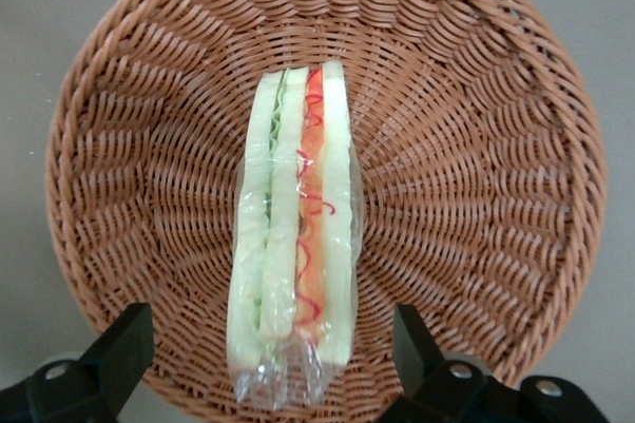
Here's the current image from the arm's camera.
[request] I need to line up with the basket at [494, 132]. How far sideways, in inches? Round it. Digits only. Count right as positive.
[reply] 5
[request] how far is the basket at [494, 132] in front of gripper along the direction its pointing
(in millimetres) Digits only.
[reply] 85
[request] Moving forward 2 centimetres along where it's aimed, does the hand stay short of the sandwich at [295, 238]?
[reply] No
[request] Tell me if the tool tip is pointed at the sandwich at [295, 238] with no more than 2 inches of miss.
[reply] Yes
